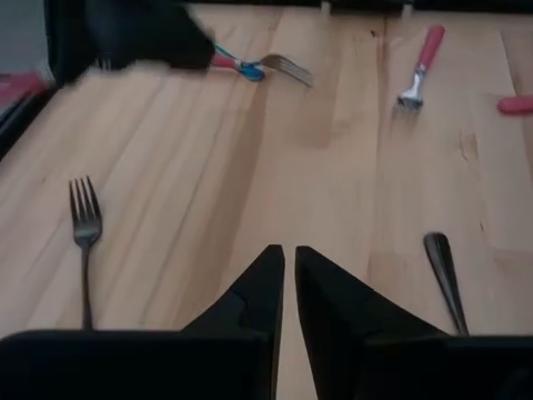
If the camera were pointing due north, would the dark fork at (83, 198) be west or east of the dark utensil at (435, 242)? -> west
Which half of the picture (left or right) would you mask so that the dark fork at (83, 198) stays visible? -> right
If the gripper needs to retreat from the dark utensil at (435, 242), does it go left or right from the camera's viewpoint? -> left
